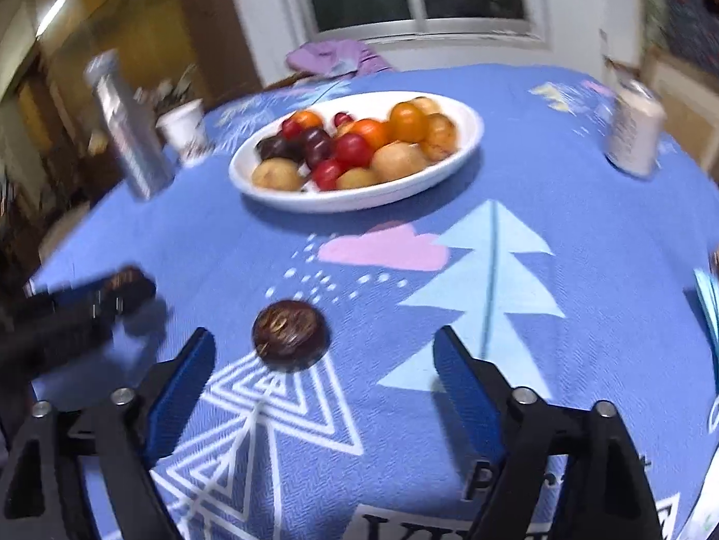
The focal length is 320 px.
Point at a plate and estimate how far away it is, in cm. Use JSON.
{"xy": [368, 105], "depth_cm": 38.8}
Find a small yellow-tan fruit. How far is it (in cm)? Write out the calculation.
Pixel: (275, 173)
Edges: (253, 171), (300, 176)
Span in the image = sqrt((300 - 253)^2 + (176 - 171)^2) = 47 px
Real span: about 4.0 cm
Distance from the camera = focal length * real span / span in the image = 320 * 4.0 / 47 = 27.2 cm
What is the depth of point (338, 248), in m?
0.231
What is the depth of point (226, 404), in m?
0.156
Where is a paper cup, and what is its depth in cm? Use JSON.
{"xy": [183, 129], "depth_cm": 40.7}
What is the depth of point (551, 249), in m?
0.179
